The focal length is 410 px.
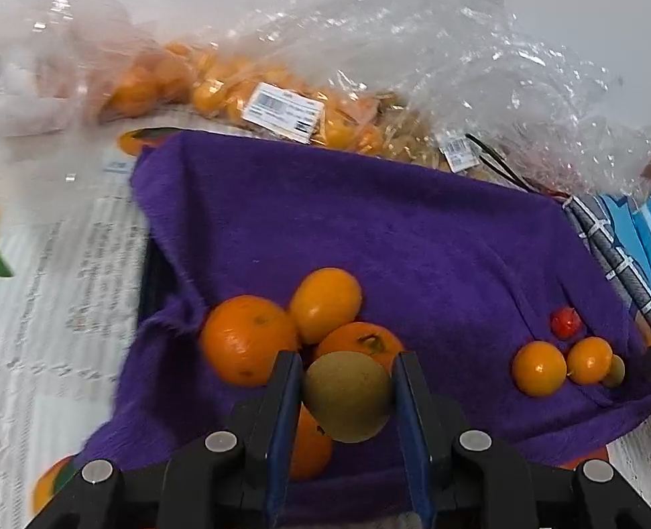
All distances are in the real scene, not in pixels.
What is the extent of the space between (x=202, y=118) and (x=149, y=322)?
0.747 feet

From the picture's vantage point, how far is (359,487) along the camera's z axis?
13.4 cm

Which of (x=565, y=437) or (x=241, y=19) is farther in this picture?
(x=241, y=19)

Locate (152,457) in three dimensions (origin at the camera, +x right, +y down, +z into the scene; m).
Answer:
(-0.056, 0.062, 0.114)

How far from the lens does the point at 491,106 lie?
0.376 meters

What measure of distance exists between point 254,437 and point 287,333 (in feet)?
0.320

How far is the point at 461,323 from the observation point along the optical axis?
247 millimetres

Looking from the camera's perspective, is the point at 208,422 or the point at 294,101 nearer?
the point at 208,422

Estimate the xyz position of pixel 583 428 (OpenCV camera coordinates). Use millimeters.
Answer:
(137, 89, 176)

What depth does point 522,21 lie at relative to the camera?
1.205ft

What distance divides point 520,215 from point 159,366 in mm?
304

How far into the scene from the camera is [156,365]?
142 mm

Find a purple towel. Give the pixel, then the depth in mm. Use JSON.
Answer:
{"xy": [352, 222], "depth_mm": 279}

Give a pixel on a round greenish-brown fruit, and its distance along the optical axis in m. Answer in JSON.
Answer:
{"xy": [345, 398], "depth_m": 0.106}

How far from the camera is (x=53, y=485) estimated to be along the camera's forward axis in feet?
0.405

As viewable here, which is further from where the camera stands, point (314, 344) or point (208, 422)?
point (314, 344)

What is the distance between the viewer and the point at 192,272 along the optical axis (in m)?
0.194

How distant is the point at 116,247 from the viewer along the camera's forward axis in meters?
0.212

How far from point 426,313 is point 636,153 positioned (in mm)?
492
